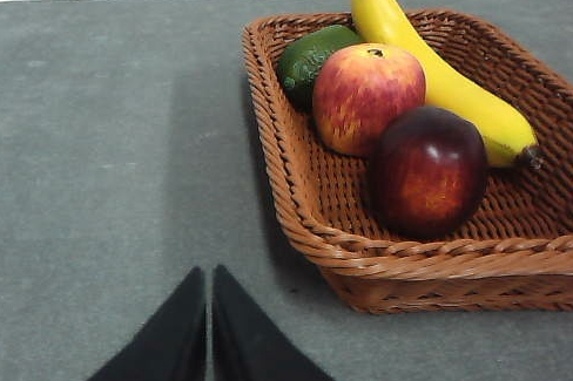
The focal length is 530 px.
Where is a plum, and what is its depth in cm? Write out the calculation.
Location: (426, 171)
Edge pixels: (398, 233), (456, 116)
Apparent size = sqrt((456 - 398)^2 + (233 - 116)^2) = 131 px
Real size ≈ 6.8 cm
Depth = focal length * real size / apparent size = 530 * 6.8 / 131 = 27.5 cm
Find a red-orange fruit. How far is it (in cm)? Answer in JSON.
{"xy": [368, 96], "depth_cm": 32.0}
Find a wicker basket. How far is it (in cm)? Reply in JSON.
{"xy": [295, 190], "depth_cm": 24.3}
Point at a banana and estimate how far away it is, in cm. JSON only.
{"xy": [436, 72], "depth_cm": 36.8}
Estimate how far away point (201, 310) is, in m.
0.100
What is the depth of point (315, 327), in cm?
25.3
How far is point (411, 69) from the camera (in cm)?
32.6
